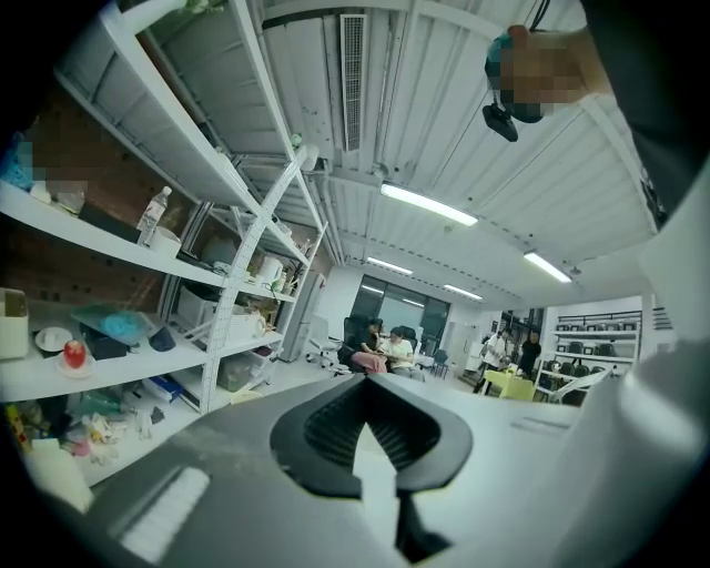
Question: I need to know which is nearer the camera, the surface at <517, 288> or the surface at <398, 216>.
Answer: surface at <398, 216>

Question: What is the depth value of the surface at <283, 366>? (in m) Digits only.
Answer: 2.13

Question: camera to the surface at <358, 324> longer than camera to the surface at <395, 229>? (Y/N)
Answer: N.

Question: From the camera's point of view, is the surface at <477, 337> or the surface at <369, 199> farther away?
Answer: surface at <477, 337>

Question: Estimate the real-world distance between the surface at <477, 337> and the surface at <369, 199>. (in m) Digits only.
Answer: 5.30

